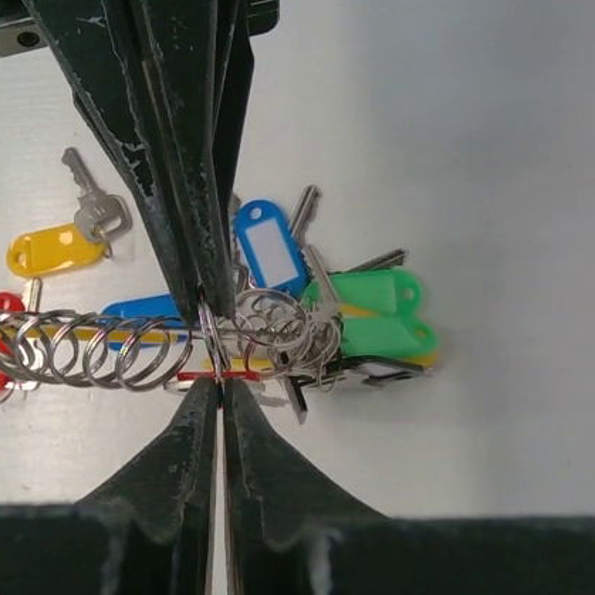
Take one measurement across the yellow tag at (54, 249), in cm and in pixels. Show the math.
Actual size ≈ 4.2 cm
Opposite edges: (6, 261), (89, 241)
Size in pixels = √((89 − 6)² + (261 − 241)²) = 85 px
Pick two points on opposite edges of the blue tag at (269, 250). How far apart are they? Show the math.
Actual size ≈ 2.2 cm
Opposite edges: (247, 259), (293, 241)
Size in pixels = √((293 − 247)² + (259 − 241)²) = 49 px
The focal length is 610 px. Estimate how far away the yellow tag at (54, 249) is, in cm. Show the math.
Depth = focal length × actual size ÷ size in pixels = 610 × 4.2 ÷ 85 = 30.1 cm
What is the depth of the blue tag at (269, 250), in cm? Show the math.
Depth = focal length × actual size ÷ size in pixels = 610 × 2.2 ÷ 49 = 27.4 cm
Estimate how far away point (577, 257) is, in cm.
25.2
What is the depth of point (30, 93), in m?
0.309
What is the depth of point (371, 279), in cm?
25.7
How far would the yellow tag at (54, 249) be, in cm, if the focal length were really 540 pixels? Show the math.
Depth = focal length × actual size ÷ size in pixels = 540 × 4.2 ÷ 85 = 26.7 cm
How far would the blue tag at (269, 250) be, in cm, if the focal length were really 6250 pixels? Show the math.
Depth = focal length × actual size ÷ size in pixels = 6250 × 2.2 ÷ 49 = 280.6 cm
